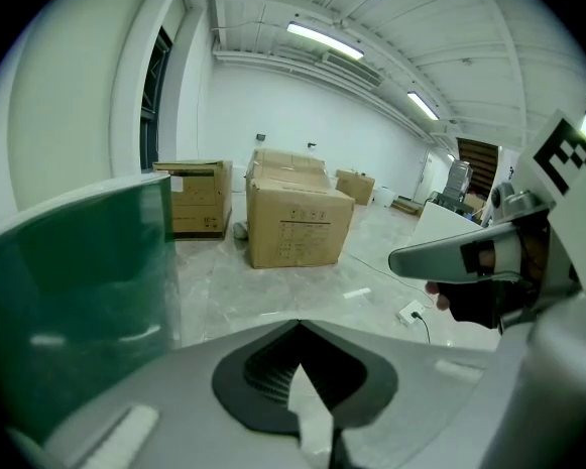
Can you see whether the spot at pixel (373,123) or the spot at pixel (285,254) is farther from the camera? The spot at pixel (373,123).
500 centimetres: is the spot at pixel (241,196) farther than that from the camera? No.
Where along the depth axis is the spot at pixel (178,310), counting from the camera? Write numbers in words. Forty-six centimetres.
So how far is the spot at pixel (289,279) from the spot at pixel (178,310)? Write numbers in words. Fifty-four centimetres.
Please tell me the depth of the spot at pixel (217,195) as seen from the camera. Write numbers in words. Ninety-one centimetres.
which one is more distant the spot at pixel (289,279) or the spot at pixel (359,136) The spot at pixel (359,136).
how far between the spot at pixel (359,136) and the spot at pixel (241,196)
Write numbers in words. Three hundred six centimetres.
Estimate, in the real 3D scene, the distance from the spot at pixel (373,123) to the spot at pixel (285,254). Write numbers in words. Four hundred sixteen centimetres.
